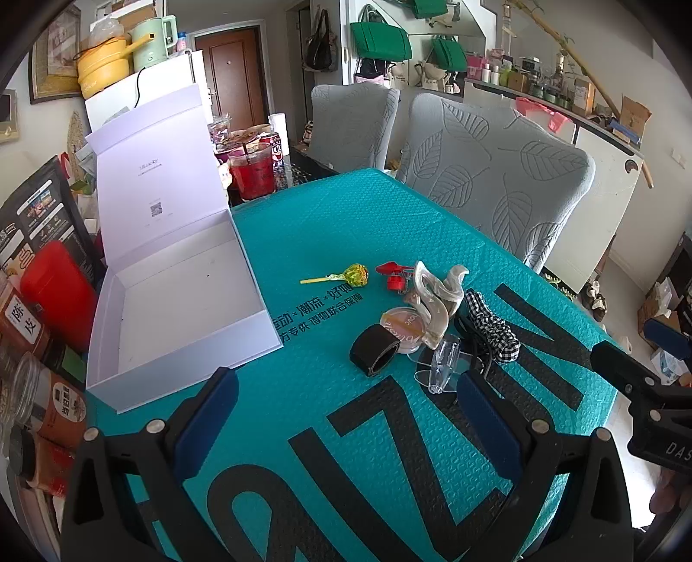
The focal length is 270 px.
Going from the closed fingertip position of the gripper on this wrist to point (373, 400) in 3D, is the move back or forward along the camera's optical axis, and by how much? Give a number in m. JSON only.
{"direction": "forward", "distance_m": 0.090}

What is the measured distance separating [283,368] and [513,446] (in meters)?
0.219

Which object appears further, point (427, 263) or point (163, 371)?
point (427, 263)

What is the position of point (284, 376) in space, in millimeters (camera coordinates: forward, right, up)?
(238, -57, -79)

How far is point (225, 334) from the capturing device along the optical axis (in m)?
0.212

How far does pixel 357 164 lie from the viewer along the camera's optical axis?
0.791m

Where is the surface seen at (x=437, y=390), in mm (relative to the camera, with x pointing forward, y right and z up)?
(208, 80, -84)

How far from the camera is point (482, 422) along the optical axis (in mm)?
79

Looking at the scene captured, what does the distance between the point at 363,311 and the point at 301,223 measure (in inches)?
7.76

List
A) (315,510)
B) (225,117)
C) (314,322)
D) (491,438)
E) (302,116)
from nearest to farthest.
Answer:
1. (491,438)
2. (315,510)
3. (314,322)
4. (225,117)
5. (302,116)

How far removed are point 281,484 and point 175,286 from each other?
0.966 ft

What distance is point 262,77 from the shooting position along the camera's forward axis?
2.685 metres

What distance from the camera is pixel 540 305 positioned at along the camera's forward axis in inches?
10.66

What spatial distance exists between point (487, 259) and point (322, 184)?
32.0 cm

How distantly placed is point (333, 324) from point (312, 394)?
3.13 inches

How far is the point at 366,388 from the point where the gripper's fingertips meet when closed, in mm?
112

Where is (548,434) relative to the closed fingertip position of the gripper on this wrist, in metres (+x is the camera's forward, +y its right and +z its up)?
(-0.077, 0.062, -0.008)

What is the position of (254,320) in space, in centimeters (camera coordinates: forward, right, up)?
(22.1, -7.8, -2.4)

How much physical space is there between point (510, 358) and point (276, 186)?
0.495 meters

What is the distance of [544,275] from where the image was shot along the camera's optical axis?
49.52 inches

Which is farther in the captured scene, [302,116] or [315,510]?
[302,116]

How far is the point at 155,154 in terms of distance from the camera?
1.010 feet

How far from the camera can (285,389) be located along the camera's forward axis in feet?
0.755

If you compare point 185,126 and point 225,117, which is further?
point 225,117

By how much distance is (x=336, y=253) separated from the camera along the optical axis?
354 millimetres

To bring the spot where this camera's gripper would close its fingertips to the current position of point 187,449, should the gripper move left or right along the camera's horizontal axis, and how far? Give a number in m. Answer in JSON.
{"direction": "left", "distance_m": 0.047}

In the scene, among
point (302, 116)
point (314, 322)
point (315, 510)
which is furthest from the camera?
point (302, 116)
